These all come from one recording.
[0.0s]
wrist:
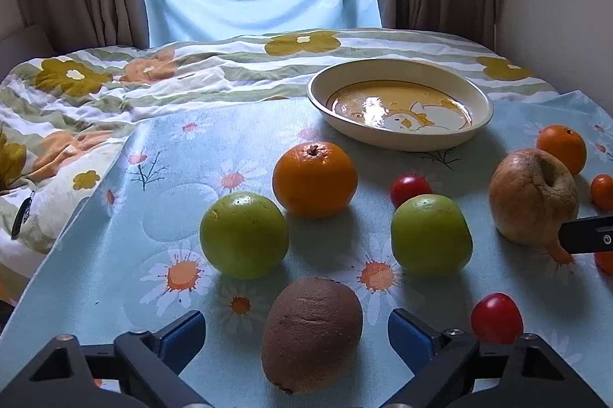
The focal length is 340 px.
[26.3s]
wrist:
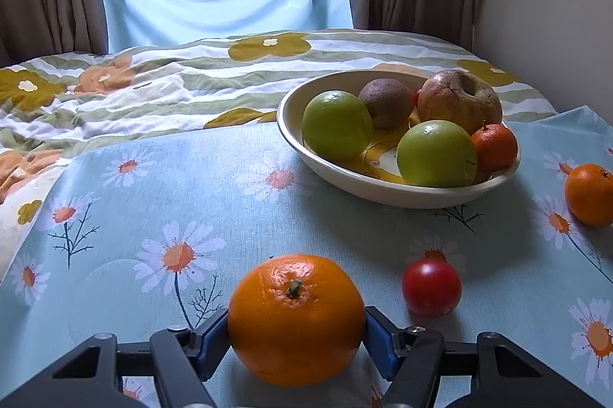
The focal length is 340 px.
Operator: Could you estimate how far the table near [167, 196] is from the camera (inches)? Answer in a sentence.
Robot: Relative to the camera, the table near [167, 196] sits at a depth of 9.8 inches.
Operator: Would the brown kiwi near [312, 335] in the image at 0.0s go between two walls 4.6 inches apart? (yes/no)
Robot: yes
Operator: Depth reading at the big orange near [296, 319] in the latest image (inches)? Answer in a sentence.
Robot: The camera is separated from the big orange near [296, 319] in the latest image by 4.7 inches.
